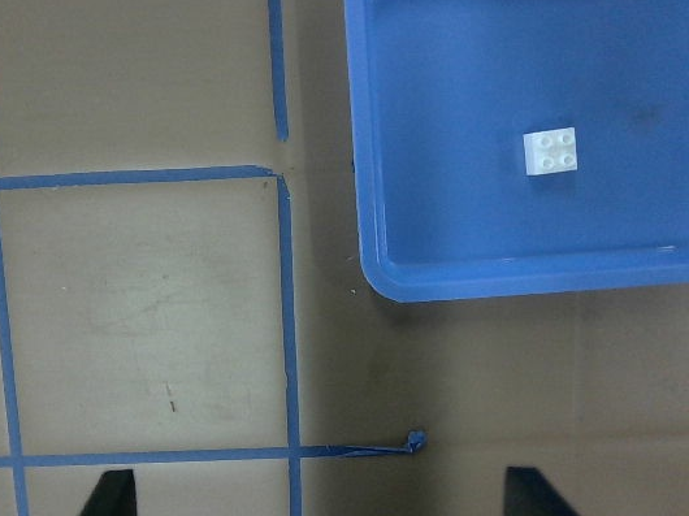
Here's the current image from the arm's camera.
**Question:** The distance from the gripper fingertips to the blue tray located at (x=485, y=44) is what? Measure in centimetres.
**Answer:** About 41.2 centimetres from the blue tray located at (x=485, y=44).

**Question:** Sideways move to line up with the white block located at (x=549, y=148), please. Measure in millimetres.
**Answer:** Estimate: 194 millimetres to the right.

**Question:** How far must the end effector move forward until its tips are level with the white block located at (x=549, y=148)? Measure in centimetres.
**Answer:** Close to 31.6 centimetres.

